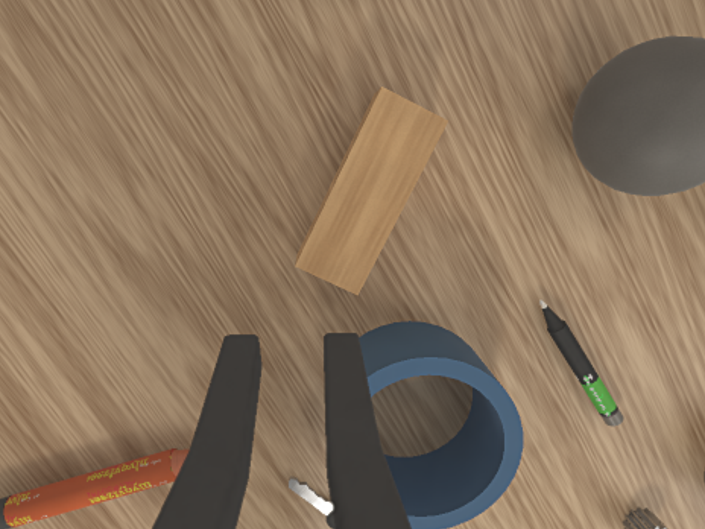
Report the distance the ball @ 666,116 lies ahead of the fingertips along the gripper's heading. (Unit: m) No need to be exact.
0.10 m along the approach axis.
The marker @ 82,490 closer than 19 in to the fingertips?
Yep.
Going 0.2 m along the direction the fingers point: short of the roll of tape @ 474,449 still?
Nope.
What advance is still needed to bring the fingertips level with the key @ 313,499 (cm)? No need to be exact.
It's 7 cm.
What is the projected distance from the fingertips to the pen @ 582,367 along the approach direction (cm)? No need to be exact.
Around 10 cm forward.
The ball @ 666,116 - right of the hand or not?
Yep.
